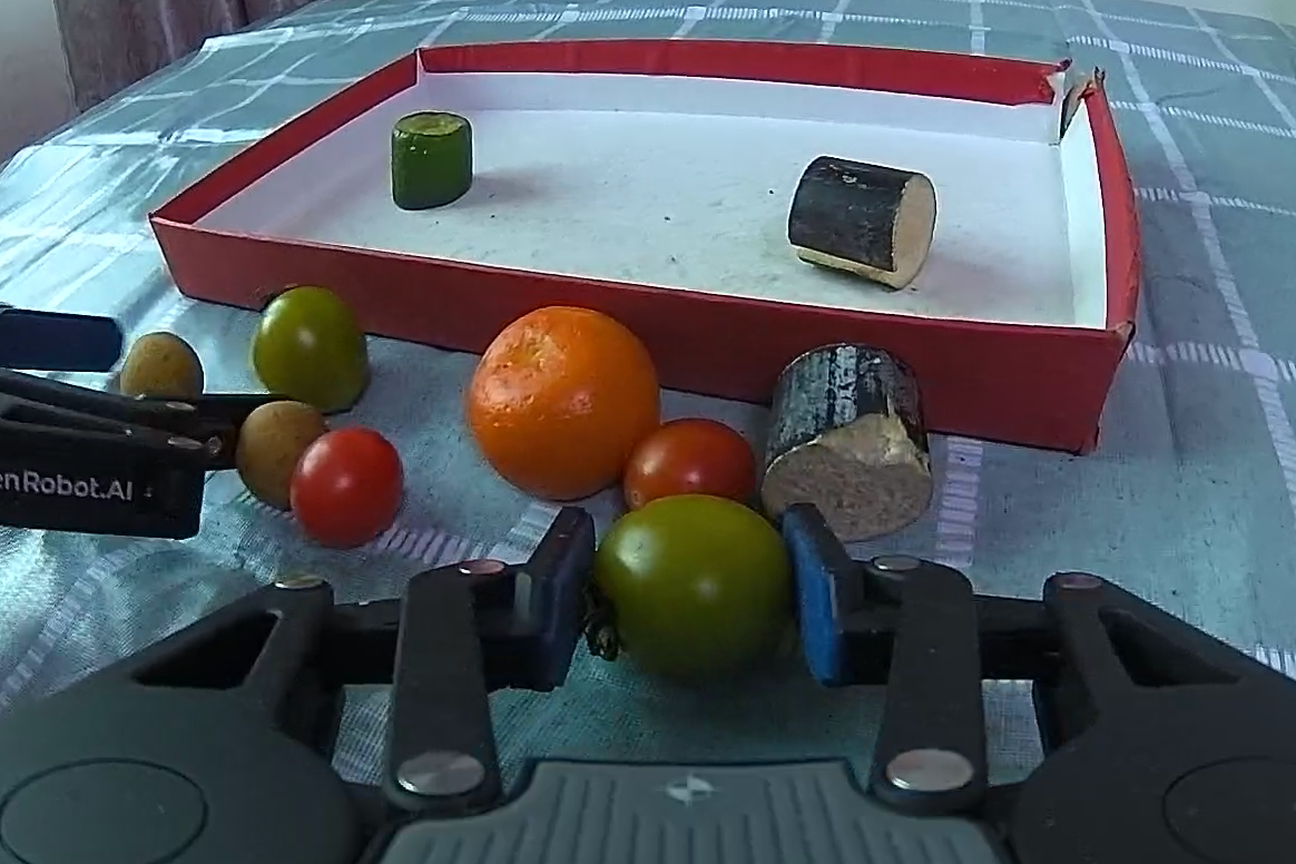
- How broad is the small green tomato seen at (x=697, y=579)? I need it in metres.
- 0.028 m
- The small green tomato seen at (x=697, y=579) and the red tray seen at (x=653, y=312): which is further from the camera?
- The red tray
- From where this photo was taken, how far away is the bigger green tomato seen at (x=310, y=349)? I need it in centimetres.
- 20.2 cm
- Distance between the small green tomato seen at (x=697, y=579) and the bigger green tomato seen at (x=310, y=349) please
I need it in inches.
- 5.3 in
